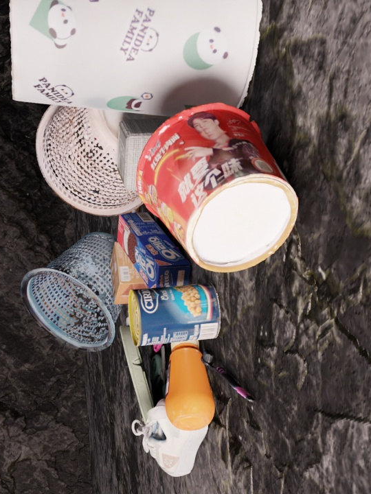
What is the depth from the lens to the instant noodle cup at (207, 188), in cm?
59.5
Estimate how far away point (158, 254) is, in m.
1.006
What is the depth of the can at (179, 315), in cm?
83.2
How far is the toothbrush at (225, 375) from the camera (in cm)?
78.2
